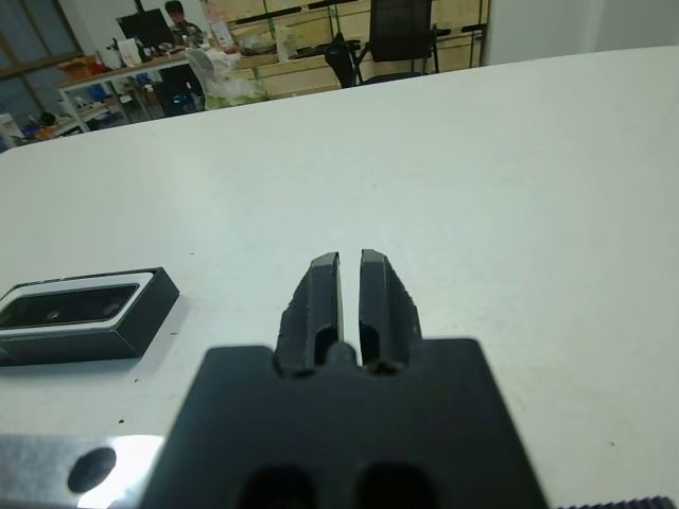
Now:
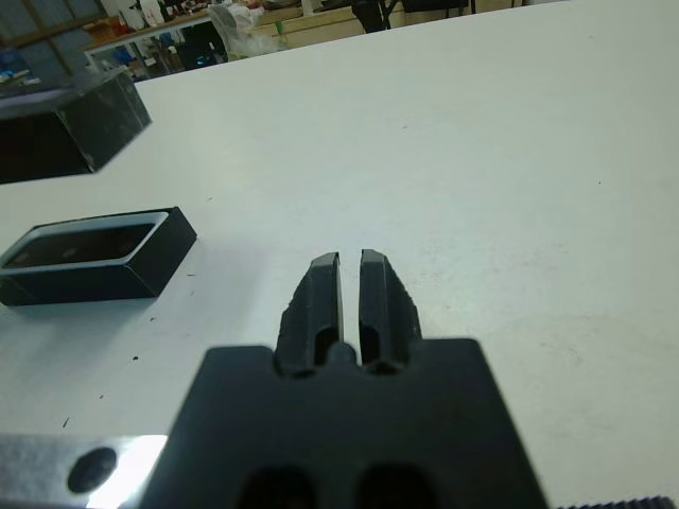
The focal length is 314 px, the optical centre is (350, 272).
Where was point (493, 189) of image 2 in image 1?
[451, 247]
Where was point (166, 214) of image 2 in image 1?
[150, 275]
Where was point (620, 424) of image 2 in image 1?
[557, 466]
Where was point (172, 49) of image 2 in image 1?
[148, 87]
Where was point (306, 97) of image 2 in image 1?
[282, 151]
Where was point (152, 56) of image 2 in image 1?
[127, 94]
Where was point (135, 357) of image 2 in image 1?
[121, 421]
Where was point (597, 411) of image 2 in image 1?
[538, 455]
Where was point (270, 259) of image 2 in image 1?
[251, 316]
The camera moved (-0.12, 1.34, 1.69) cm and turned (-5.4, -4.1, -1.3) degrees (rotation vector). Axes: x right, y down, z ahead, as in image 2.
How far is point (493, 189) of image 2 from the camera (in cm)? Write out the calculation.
In image 1: (451, 247)
Lens distortion: small
Without the rotation = (451, 247) rotated by (5.4, 4.1, 1.3) degrees = (479, 218)
Parallax in y = 218 - 189 = 29 px
Pixels from centre = 218 - 272 = -54 px
Depth = (focal length * move down - pixels from centre * move ahead) / parallax = (314 * 1.34 - (-54) * 1.69) / 29 = (420.76 - (-91.26)) / 29 = 512.02 / 29 = 17.7 cm
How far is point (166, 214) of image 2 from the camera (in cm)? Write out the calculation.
In image 1: (150, 275)
Lens distortion: small
Without the rotation = (150, 275) rotated by (5.4, 4.1, 1.3) degrees = (180, 242)
Parallax in y = 242 - 214 = 28 px
Pixels from centre = 242 - 272 = -30 px
Depth = (focal length * move down - pixels from centre * move ahead) / parallax = (314 * 1.34 - (-30) * 1.69) / 28 = (420.76 - (-50.7)) / 28 = 471.46 / 28 = 16.8 cm
